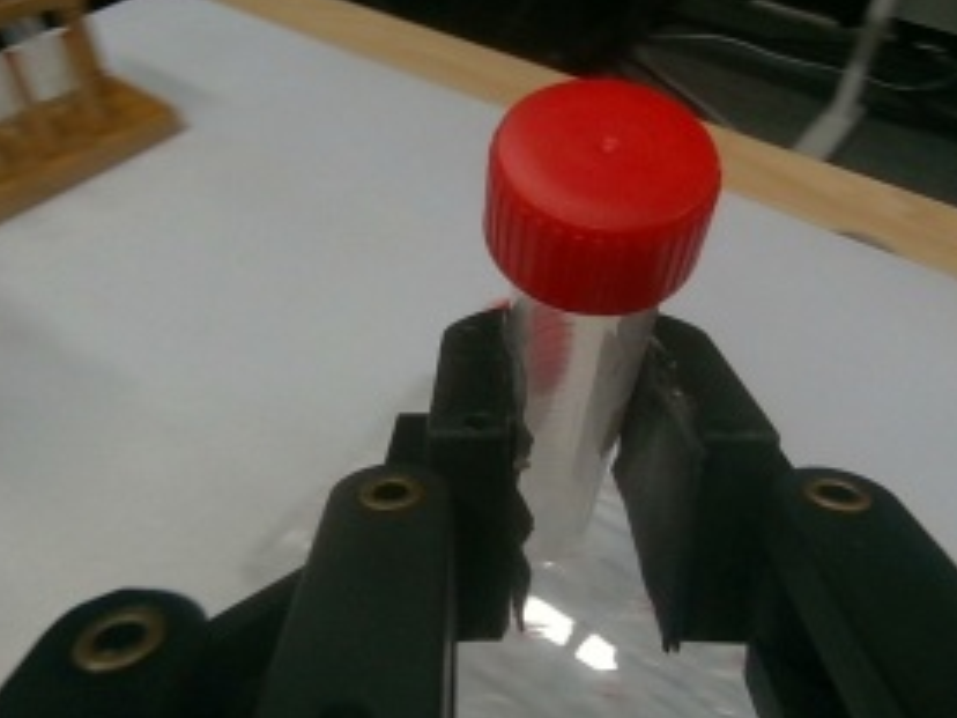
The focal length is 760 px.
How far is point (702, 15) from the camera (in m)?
2.000
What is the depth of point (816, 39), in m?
1.918
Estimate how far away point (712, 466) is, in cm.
7.3
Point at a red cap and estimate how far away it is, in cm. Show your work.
Location: (605, 164)
Endpoints: (594, 314), (611, 82)
Size in pixels = √((611 - 594)² + (314 - 82)²) = 233 px
Physical size ≈ 1.7 cm
Distance from the camera = focal length × physical size / size in pixels = 760 × 1.7 / 233 = 5.5 cm
